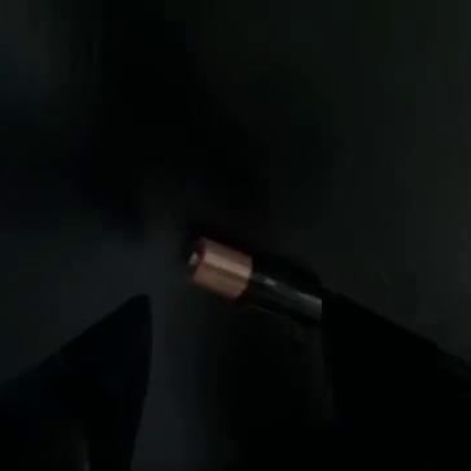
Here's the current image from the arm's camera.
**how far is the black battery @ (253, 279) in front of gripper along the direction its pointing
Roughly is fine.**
0.02 meters

